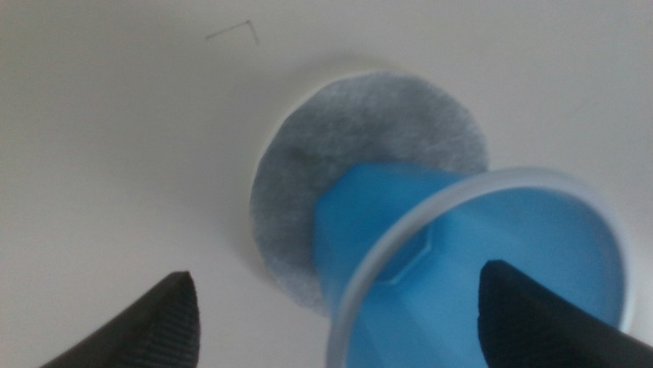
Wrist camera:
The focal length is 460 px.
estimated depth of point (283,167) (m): 0.169
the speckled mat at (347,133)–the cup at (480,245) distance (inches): 2.9
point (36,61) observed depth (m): 0.139
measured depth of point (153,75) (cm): 15.4
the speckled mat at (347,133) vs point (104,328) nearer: point (104,328)
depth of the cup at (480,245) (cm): 19.4
